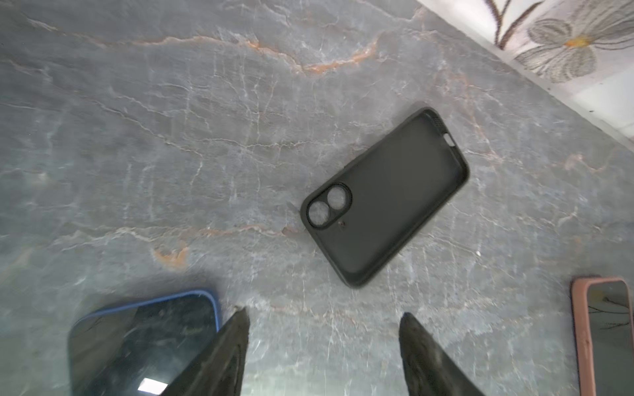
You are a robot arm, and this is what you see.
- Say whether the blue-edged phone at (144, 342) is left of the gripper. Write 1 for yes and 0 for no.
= 1
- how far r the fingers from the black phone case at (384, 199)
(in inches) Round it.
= 4
